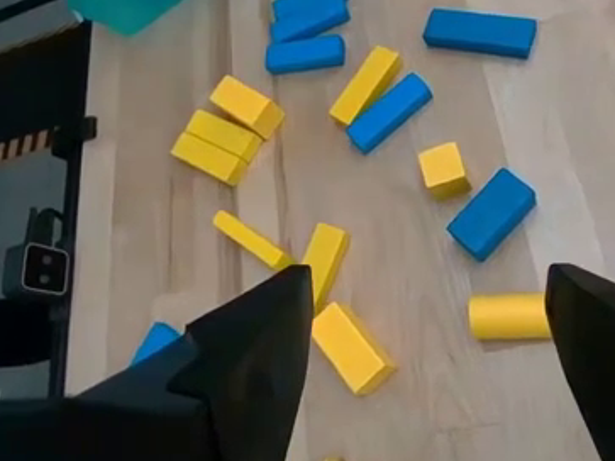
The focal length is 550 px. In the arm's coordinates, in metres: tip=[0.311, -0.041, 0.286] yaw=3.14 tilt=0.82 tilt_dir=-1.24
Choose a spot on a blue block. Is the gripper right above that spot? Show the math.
Blue block: at (493, 212)
Spot straight below the gripper: (544, 383)
Error right in the picture ~ -0.019 m
Error up in the picture ~ 0.112 m
Picture right, in the arm's axes = (cos(yaw), sin(yaw)) = (cos(3.14), sin(3.14)) = (-1.000, 0.002)
Picture up, in the arm's axes = (-sin(yaw), cos(yaw)) = (-0.002, -1.000)
Move = error right * picture right + error up * picture up = -0.019 * (-1.000, 0.002) + 0.112 * (-0.002, -1.000) = (0.019, -0.112) m
Goal = tip + move = (0.311, -0.041) + (0.019, -0.112) = (0.330, -0.153) m
Distance to move = sqrt(0.019**2 + (-0.112)**2) = 0.114 m
Lined up (within 0.02 m)? 0.114 >= 0.02, so no
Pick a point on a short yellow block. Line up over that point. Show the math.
Short yellow block: at (241, 102)
Spot straight below the gripper: (544, 383)
Error right in the picture ~ -0.230 m
Error up in the picture ~ 0.240 m
Picture right, in the arm's axes = (cos(yaw), sin(yaw)) = (cos(3.14), sin(3.14)) = (-1.000, 0.002)
Picture up, in the arm's axes = (-sin(yaw), cos(yaw)) = (-0.002, -1.000)
Move = error right * picture right + error up * picture up = -0.230 * (-1.000, 0.002) + 0.240 * (-0.002, -1.000) = (0.230, -0.240) m
Goal = tip + move = (0.311, -0.041) + (0.230, -0.240) = (0.541, -0.281) m
Distance to move = sqrt(0.230**2 + (-0.240)**2) = 0.332 m
Lined up before moving (within 0.02 m)? 0.332 >= 0.02, so no
